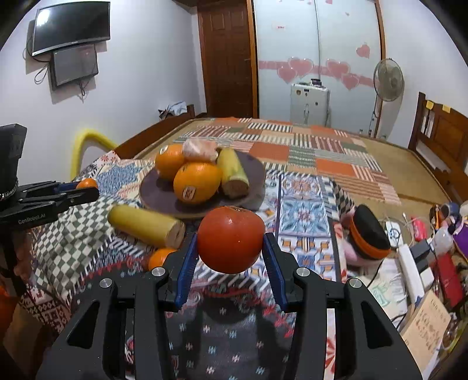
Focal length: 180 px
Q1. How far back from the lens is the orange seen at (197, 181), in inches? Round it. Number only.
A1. 8

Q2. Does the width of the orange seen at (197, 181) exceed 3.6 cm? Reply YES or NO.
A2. YES

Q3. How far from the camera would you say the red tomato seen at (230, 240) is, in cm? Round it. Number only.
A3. 11

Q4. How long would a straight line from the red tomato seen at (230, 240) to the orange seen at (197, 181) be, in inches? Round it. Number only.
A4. 4

